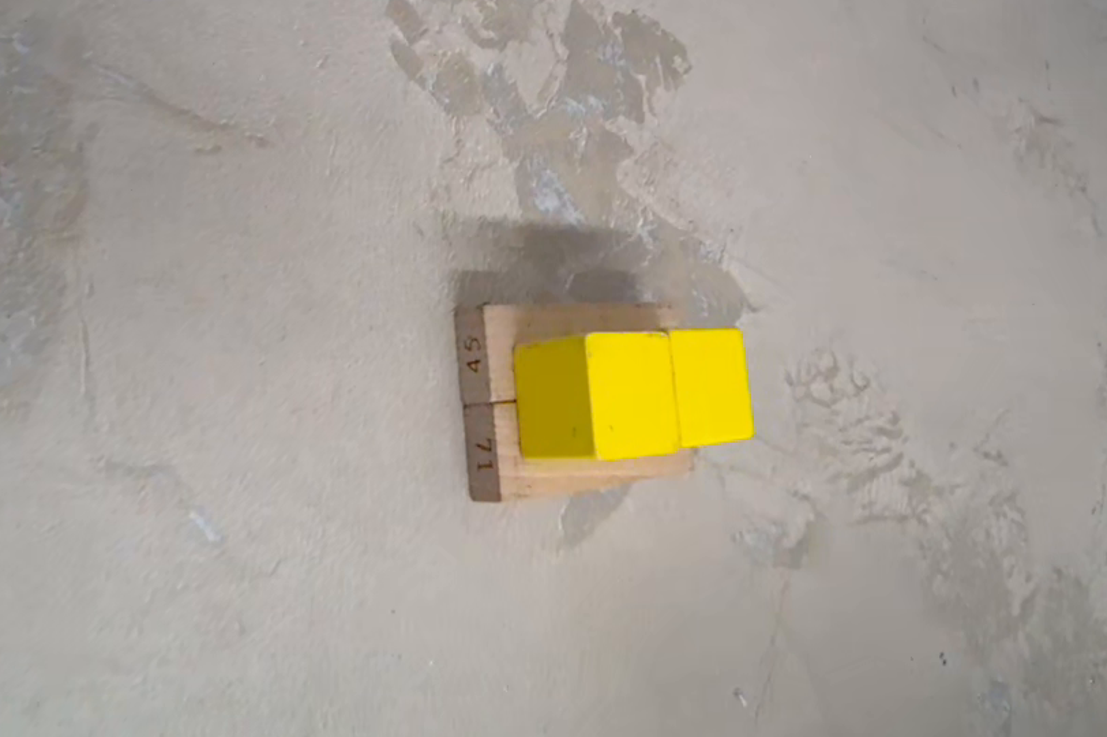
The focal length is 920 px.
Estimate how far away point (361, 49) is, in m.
0.26
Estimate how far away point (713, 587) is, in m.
0.30
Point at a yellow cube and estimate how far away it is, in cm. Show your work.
Location: (592, 386)
Edge pixels: (516, 403), (673, 391)
Span in the image = √((673 − 516)² + (403 − 391)²) = 157 px
Real span ≈ 4.1 cm
Distance = focal length × real span ÷ span in the image = 920 × 4.1 ÷ 157 = 24.0 cm
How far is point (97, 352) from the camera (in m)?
0.20
